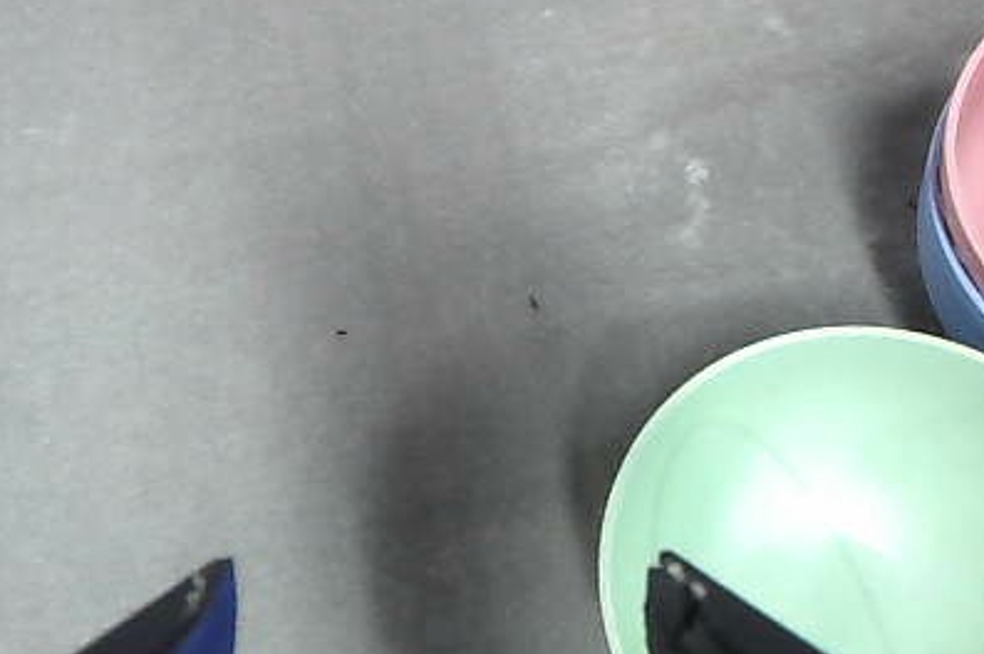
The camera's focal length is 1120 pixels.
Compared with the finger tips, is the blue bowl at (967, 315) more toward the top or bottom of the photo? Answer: top
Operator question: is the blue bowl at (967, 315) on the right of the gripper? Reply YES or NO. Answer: YES
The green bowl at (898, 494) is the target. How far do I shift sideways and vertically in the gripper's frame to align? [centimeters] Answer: 14.4 cm right; 9.3 cm down
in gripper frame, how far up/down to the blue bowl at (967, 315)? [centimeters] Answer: 3.6 cm down
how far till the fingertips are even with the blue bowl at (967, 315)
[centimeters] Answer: 21.8 cm
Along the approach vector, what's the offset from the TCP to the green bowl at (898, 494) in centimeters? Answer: 20.8 cm
